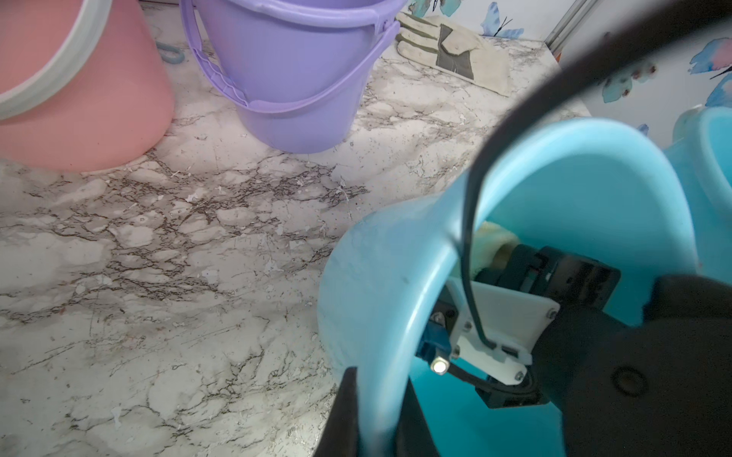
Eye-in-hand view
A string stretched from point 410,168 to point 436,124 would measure 4.2 in.
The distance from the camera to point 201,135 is 12.3 in.
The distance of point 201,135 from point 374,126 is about 9.0 in.
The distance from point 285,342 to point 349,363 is 6.7 in.
